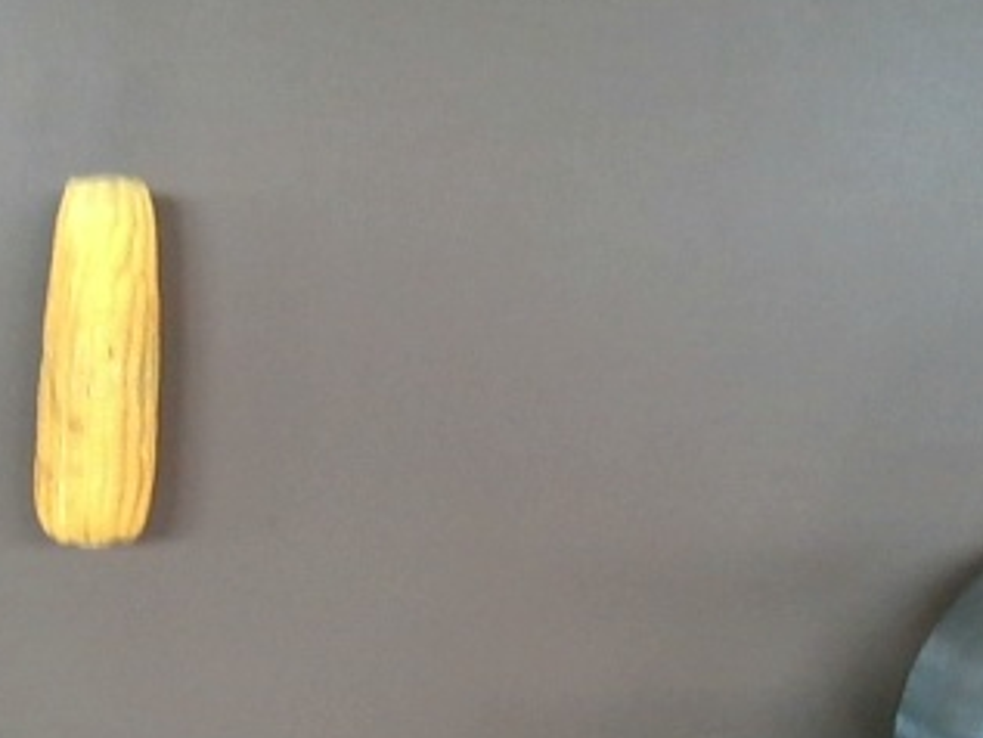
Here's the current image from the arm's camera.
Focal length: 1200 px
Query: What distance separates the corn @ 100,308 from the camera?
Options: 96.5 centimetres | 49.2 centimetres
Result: 49.2 centimetres
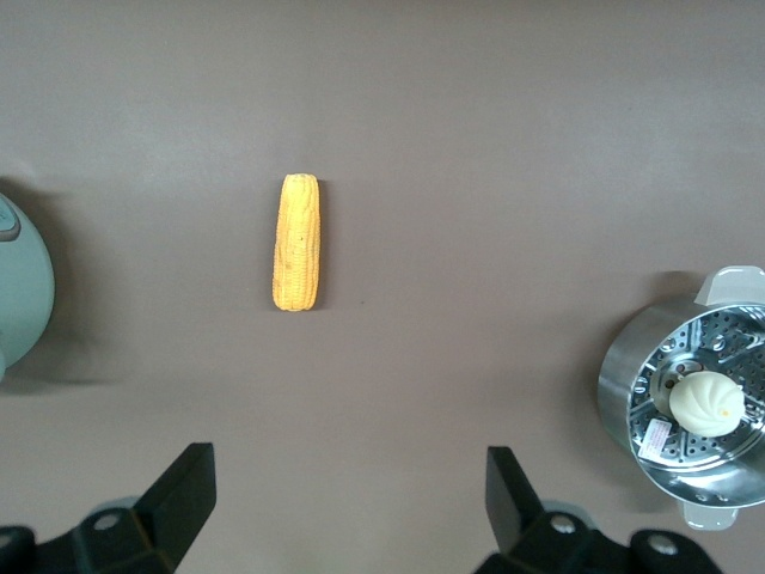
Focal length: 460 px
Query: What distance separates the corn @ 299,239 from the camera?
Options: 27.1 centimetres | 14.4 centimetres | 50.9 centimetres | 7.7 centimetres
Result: 50.9 centimetres
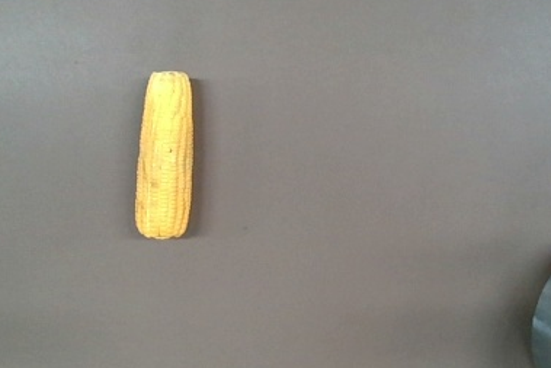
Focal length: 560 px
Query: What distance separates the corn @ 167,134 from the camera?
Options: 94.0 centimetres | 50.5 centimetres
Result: 50.5 centimetres
